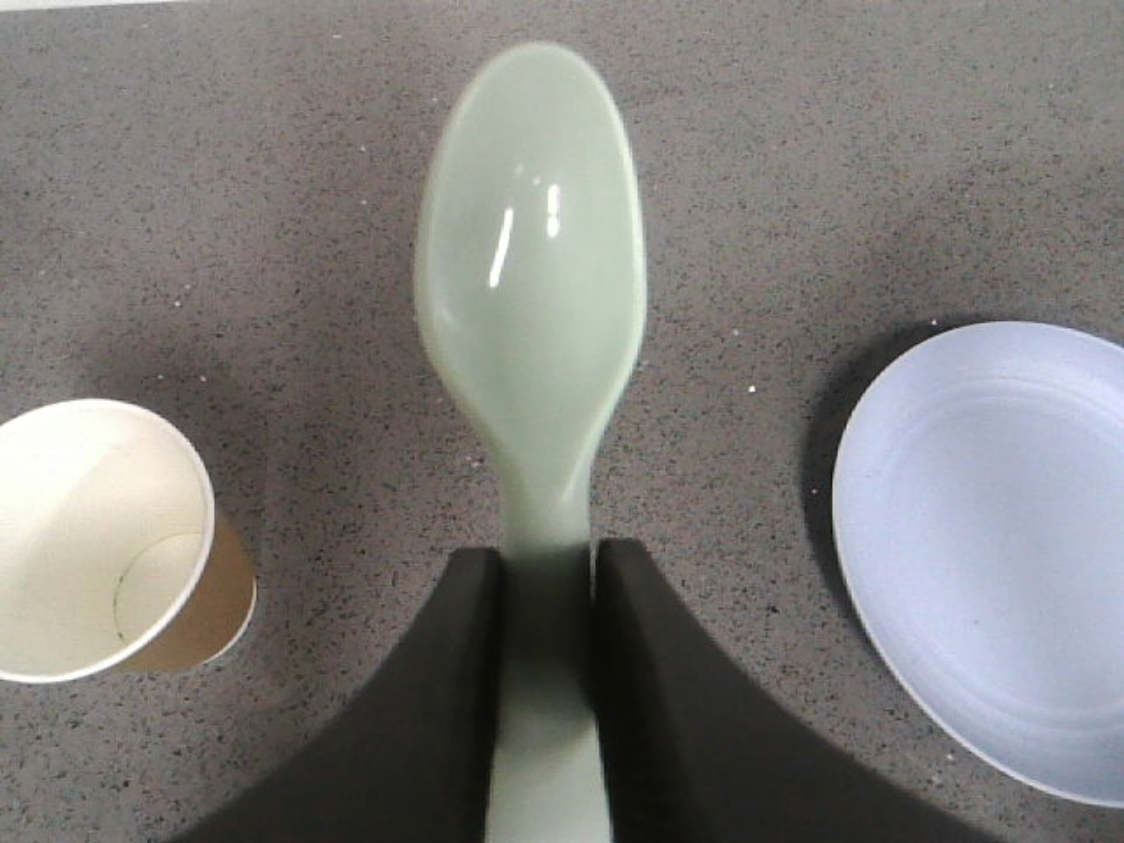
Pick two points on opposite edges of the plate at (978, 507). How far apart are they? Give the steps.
Actual size: about 20.1 cm
Edges: (978, 325), (978, 754)
Size in pixels = 754 - 325 = 429 px
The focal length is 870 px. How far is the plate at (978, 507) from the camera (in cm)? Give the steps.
Distance = focal length * actual size / size in pixels = 870 * 20.1 / 429 = 40.8 cm
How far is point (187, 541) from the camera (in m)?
0.400
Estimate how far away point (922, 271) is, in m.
0.487
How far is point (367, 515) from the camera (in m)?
0.412
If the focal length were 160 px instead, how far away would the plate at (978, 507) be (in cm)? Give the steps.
Distance = focal length * actual size / size in pixels = 160 * 20.1 / 429 = 7.5 cm
